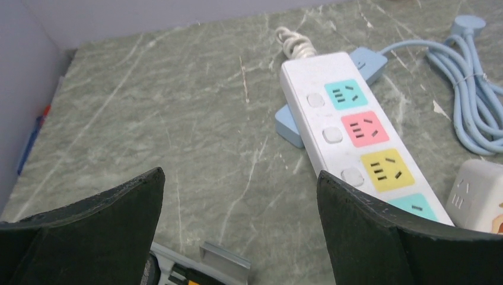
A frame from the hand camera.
How far in front of the end effector tip, along its axis, is the socket near (365, 130), in centimeters? -> About 7.6 centimeters.
Where's the socket near (365, 130) relative to the claw, left or right? -> For the socket near (365, 130), it's right.
